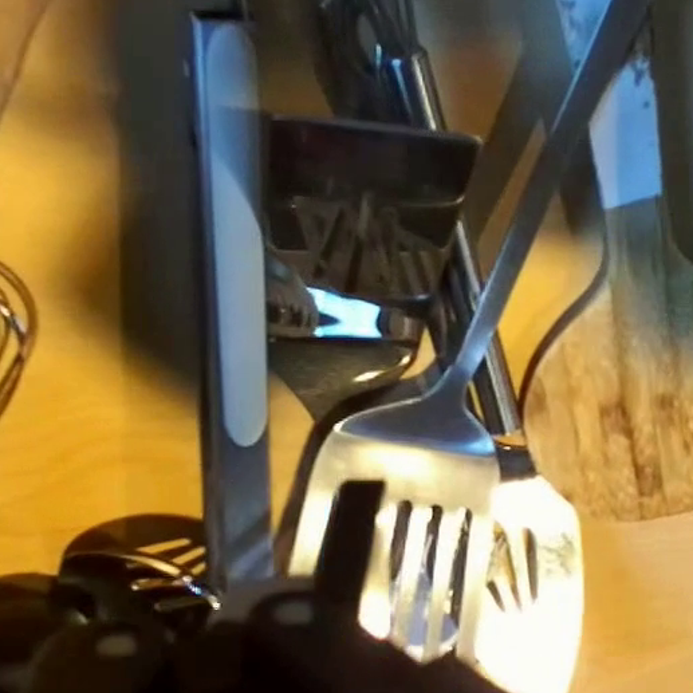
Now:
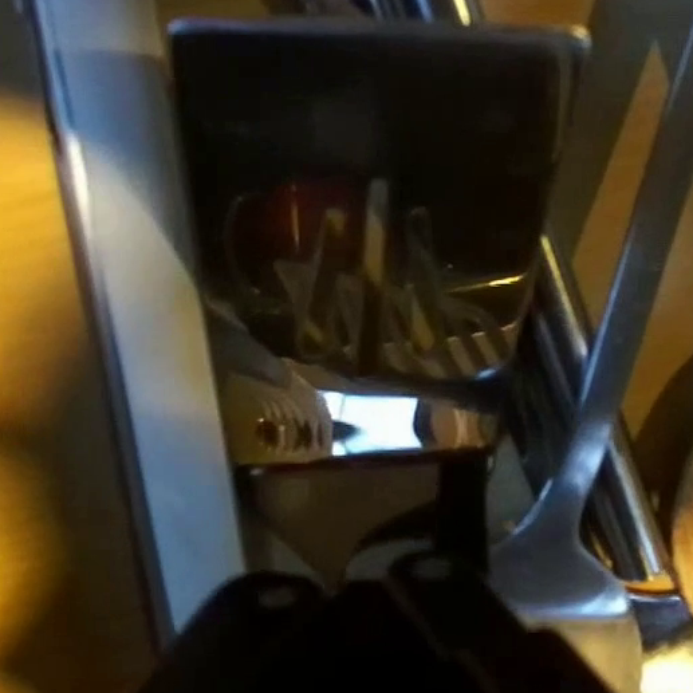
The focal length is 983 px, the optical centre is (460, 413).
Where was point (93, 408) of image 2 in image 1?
[184, 290]
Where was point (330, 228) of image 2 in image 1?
[340, 212]
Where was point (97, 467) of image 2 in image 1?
[181, 325]
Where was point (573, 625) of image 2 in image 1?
[455, 457]
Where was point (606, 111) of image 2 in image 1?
[507, 153]
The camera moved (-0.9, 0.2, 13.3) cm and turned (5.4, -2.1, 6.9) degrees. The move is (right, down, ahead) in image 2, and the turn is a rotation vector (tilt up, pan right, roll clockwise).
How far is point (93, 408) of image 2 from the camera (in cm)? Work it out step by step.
Same point in image 1: (184, 290)
Lens distortion: small
With the camera's turn undone = (184, 290) rotated by (-5.4, 2.1, -6.9) degrees = (217, 415)
Shift in x = 217 − 93 = 124 px
Pixels from centre = 217 − 460 = -243 px
Depth = (focal length × move right − pixels from centre × move ahead) ÷ shift = (983 × (-0.9) − (-243) × 13.3) ÷ 124 = (-884.7 − (-3231.9)) ÷ 124 = 2347.2 ÷ 124 = 18.9 cm
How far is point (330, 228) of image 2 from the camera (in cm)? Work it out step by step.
Same point in image 1: (340, 212)
Lens distortion: small
With the camera's turn undone = (340, 212) rotated by (-5.4, 2.1, -6.9) degrees = (360, 321)
Shift in y = 321 − 228 = 93 px
Pixels from centre = 321 − 413 = -92 px
Depth = (focal length × move down − pixels from centre × move ahead) ÷ shift = (983 × 0.2 − (-92) × 13.3) ÷ 93 = (196.6 − (-1223.6)) ÷ 93 = 1420.2 ÷ 93 = 15.3 cm
